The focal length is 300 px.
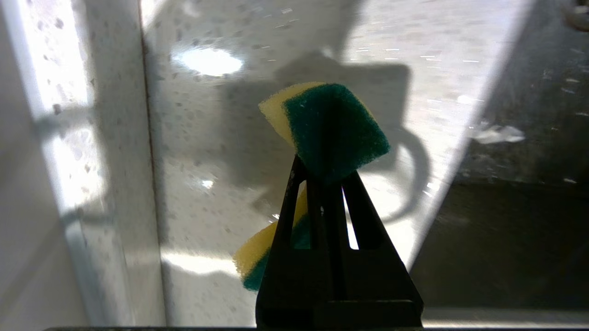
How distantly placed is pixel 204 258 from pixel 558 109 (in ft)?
1.574

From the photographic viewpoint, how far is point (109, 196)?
10.9 centimetres

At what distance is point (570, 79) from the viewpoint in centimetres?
37.4

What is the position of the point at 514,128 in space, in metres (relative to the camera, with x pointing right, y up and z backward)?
(0.297, 0.055, -0.399)

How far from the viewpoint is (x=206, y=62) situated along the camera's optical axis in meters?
0.121

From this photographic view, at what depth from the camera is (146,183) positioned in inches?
5.40

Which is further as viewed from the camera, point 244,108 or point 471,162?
point 471,162

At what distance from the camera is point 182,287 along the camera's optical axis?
0.585ft

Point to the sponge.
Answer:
(331, 128)

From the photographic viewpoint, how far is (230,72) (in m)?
0.124

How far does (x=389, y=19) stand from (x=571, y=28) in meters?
0.379

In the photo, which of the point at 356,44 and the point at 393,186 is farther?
the point at 393,186

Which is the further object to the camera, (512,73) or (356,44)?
(512,73)

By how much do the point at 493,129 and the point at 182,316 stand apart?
16.64 inches

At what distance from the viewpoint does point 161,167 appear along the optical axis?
0.460 ft

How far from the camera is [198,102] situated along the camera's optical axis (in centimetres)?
12.8

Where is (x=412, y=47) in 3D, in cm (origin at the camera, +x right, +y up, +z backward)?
(5.0, 5.1, -12.4)

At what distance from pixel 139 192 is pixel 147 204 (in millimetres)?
11
